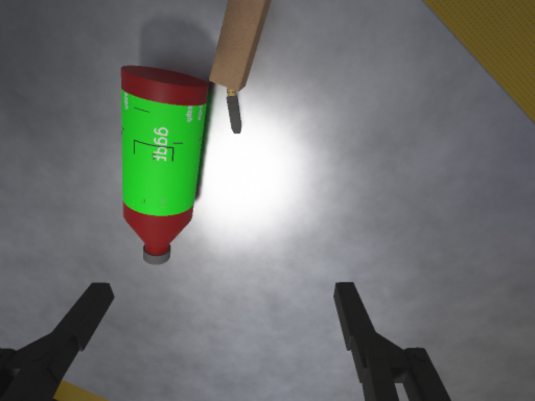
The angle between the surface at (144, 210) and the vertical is 89°.
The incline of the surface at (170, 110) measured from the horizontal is 28°.
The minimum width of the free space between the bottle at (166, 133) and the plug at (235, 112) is 2.1 cm.
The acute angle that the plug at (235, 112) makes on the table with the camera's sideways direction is 84°.
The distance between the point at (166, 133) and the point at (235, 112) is 7.7 cm.
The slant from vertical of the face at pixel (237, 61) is 90°.
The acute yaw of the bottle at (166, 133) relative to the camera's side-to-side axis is 77°.
